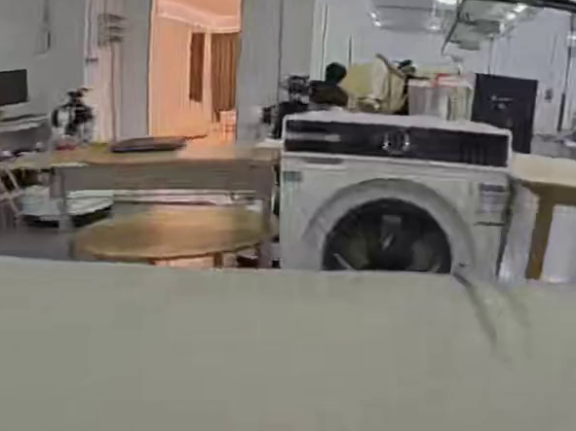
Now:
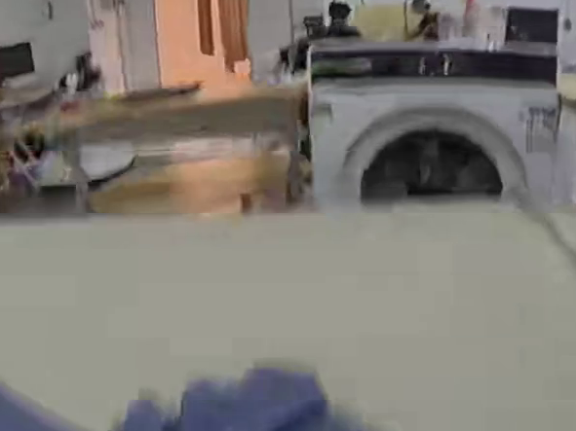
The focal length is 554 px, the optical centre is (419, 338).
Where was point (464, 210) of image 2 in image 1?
[405, 283]
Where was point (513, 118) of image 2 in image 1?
[465, 194]
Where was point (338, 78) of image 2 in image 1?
[309, 147]
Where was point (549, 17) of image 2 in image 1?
[529, 87]
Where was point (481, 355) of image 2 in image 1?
[392, 409]
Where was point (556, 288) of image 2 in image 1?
[469, 356]
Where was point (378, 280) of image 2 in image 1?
[319, 341]
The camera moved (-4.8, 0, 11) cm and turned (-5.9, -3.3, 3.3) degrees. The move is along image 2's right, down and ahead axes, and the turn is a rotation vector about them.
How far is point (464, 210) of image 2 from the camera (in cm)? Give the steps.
In image 1: (405, 283)
Lens distortion: small
Without the rotation = (405, 283) rotated by (5.9, 3.3, -3.3) degrees = (432, 225)
Disparity in x = 432 - 464 = -32 px
Pixels from centre = 432 - 419 = 13 px
Depth = (focal length × move right - pixels from centre × move ahead) / disparity = (554 × (-4.8) - 13 × 11) / (-32) = (-2659.2 - 143) / (-32) = -2802.2 / (-32) = 87.6 cm
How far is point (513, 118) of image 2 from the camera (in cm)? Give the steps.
In image 1: (465, 194)
Lens distortion: too large to triangulate
Depth ≈ 121.7 cm
